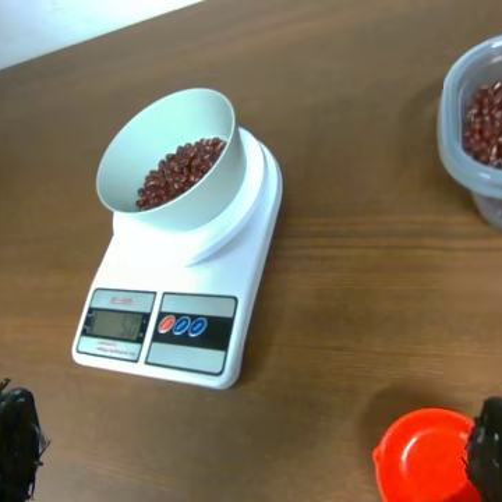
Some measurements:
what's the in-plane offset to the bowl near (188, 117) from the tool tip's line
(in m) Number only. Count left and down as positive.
+0.062, -0.015
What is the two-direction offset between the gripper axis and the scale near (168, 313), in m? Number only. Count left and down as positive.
+0.071, +0.114
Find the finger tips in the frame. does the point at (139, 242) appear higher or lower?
Higher.
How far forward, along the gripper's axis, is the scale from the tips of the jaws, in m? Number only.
0.219
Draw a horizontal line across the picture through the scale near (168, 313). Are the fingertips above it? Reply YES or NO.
NO.
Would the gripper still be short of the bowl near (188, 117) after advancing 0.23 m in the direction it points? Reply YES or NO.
YES.
